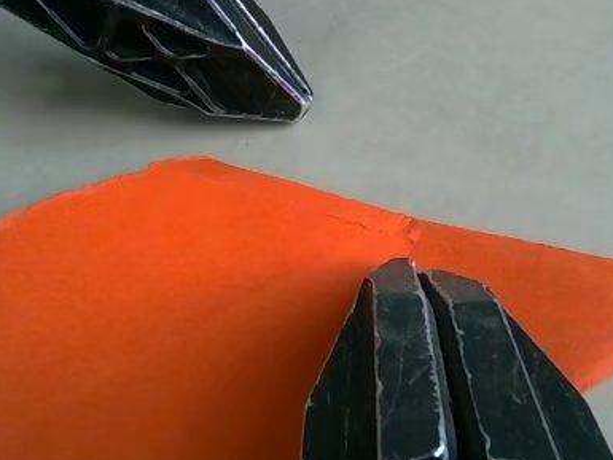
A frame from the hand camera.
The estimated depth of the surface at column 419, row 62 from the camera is 14.1 cm.
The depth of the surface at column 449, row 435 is 6.0 cm.
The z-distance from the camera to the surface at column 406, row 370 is 6.6 cm.
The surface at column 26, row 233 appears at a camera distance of 12.4 cm.
